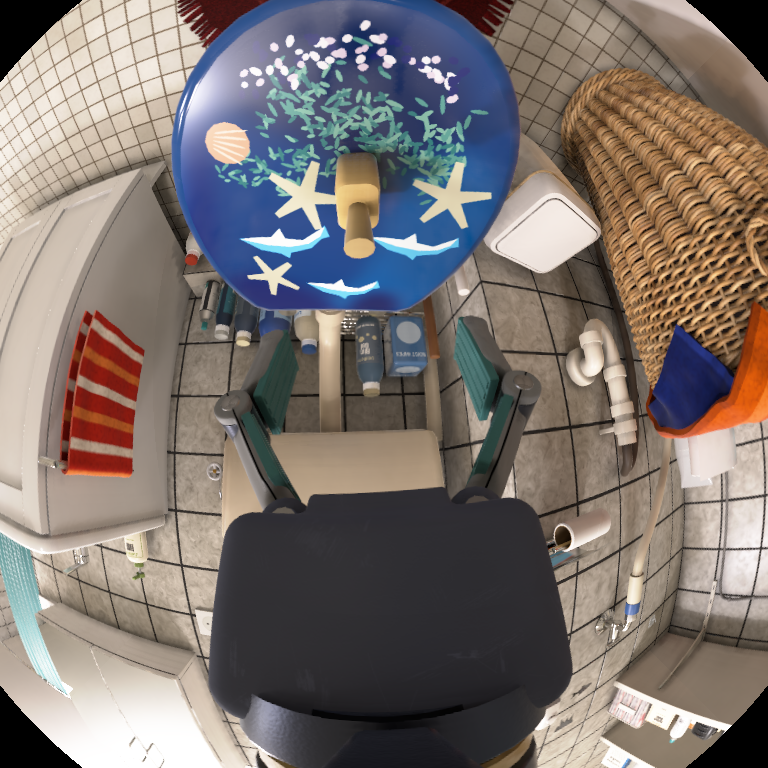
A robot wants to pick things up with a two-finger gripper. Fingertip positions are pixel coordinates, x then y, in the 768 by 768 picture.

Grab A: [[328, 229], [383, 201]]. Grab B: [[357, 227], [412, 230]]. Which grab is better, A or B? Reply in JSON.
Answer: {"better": "A", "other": "finger_hits_object"}

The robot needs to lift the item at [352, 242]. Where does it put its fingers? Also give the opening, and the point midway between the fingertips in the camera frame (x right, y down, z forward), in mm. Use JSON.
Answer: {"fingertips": [[331, 220], [387, 217]], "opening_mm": 42, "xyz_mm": [-18, -124, 196]}

